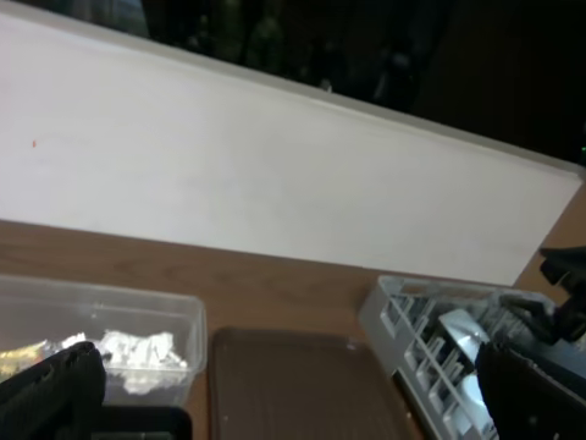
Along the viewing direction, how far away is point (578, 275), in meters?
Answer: ~0.506 m
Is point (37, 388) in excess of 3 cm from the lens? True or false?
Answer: true
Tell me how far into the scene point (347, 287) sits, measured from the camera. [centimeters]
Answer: ~90.2 cm
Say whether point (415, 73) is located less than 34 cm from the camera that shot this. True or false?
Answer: false
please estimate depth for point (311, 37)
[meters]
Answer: ~0.752 m
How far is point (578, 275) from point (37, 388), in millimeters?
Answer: ~599 mm
